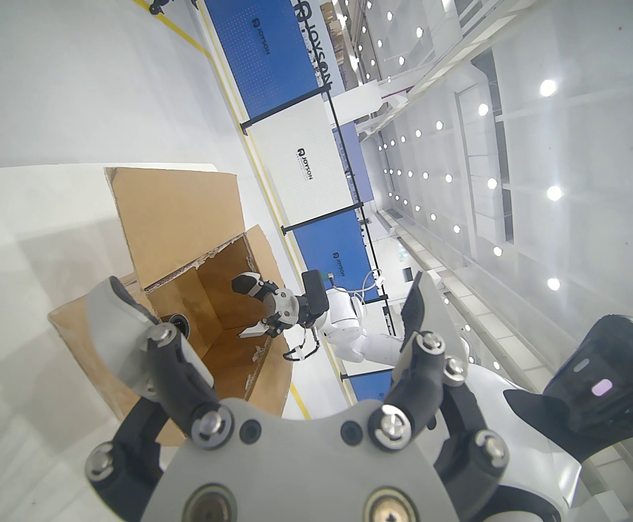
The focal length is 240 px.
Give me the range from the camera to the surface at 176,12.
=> The surface at 176,12 sits about 202.7 cm away.
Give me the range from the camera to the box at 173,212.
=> The box at 173,212 sits about 28.5 cm away.
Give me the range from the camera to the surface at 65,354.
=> The surface at 65,354 sits about 28.1 cm away.
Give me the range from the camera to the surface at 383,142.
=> The surface at 383,142 sits about 729.6 cm away.
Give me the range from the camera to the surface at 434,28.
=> The surface at 434,28 sits about 437.4 cm away.
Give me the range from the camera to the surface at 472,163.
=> The surface at 472,163 sits about 519.7 cm away.
